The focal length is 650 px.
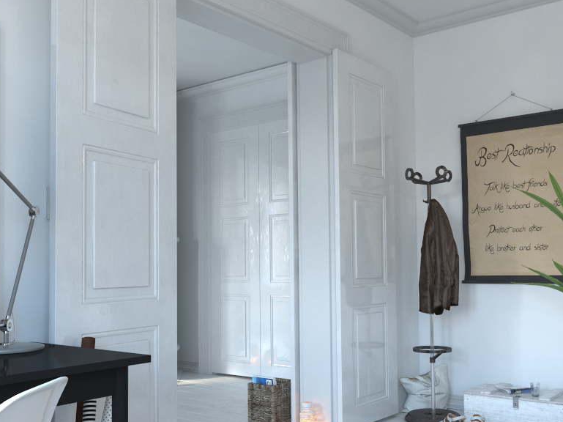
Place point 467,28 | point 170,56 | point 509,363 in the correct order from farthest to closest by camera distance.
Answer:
point 467,28 > point 509,363 > point 170,56

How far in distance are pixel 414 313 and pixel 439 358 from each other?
1.21 feet

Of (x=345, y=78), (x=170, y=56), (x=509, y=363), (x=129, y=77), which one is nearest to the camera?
(x=129, y=77)

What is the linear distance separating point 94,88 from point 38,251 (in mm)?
666

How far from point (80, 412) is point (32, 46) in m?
1.38

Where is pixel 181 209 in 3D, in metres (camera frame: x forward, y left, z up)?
(6.69, 1.02, 0.02)

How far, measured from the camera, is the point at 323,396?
3.92 m

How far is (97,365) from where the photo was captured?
177 centimetres

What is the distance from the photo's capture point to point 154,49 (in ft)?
9.49

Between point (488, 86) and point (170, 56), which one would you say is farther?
point (488, 86)

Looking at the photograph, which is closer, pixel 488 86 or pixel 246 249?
pixel 488 86

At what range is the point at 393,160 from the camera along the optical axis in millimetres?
4463

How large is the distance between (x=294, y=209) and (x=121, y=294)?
5.68ft

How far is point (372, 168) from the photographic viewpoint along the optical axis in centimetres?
425

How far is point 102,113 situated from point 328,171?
1725 millimetres

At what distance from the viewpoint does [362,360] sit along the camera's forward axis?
4017 mm

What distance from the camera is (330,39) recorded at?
4045 millimetres

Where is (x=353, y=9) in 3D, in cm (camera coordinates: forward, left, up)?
(434, -48, 133)

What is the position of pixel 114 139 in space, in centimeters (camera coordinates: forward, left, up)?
(265, 67, 29)

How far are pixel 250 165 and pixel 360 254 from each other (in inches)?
87.7

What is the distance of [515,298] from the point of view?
4327 millimetres

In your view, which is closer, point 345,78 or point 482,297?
point 345,78

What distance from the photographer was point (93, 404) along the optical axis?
2.25m
